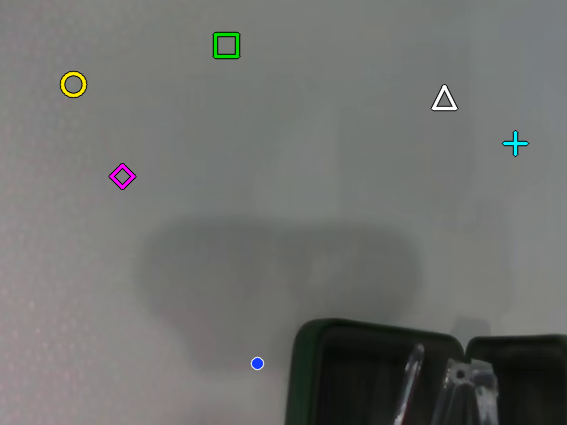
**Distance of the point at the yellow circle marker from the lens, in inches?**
roughly 8.3 inches

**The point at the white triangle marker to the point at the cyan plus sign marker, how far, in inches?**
roughly 1.9 inches

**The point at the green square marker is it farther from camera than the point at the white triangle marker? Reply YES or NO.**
NO

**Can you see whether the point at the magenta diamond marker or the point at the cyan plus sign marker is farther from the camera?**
the point at the cyan plus sign marker

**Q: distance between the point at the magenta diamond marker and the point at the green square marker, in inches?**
roughly 2.6 inches

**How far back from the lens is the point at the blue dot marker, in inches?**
roughly 9.0 inches

